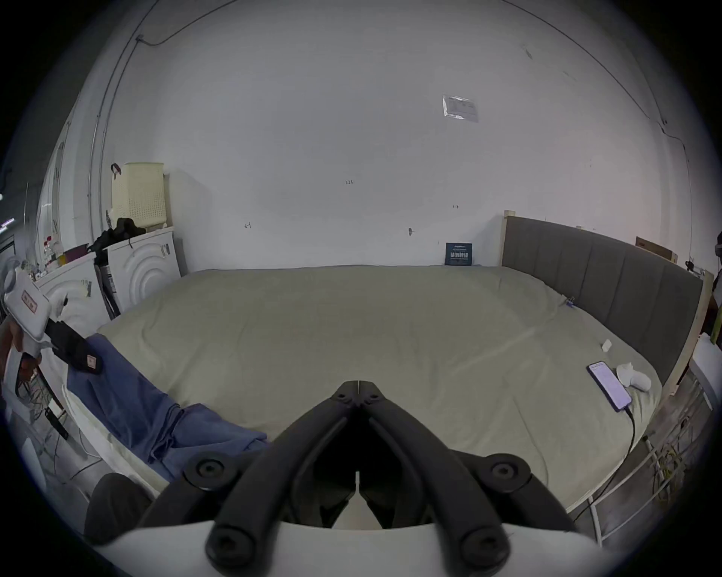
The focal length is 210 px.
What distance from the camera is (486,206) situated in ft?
3.622

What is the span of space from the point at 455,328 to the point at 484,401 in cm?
24.5

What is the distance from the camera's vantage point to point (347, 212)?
1150 millimetres

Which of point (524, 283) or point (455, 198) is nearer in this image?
point (524, 283)

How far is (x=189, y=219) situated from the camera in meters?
1.156

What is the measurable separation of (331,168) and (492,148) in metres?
0.990

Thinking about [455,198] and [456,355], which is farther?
[455,198]

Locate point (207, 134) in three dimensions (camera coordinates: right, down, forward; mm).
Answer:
(-1041, -1043, 936)

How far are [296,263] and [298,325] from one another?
756 mm

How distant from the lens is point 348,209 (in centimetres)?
114.5

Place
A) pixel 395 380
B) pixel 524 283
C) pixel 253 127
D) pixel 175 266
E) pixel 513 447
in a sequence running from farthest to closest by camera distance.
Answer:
pixel 175 266, pixel 253 127, pixel 524 283, pixel 395 380, pixel 513 447

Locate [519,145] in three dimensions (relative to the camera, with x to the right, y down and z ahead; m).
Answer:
(1.032, -0.936, 0.932)

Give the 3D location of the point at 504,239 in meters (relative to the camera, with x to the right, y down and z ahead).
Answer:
(0.869, -0.299, 1.094)

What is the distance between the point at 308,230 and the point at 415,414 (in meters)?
1.110

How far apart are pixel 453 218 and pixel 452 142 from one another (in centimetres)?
46.3

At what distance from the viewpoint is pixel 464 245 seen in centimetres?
119.7

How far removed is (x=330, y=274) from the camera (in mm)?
1046

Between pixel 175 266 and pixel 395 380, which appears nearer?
pixel 395 380

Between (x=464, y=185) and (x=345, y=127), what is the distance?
758 mm

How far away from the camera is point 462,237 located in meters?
1.181

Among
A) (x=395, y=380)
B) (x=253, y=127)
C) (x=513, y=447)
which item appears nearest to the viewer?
(x=513, y=447)

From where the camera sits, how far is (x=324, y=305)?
705 millimetres

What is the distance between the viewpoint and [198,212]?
1.143 meters
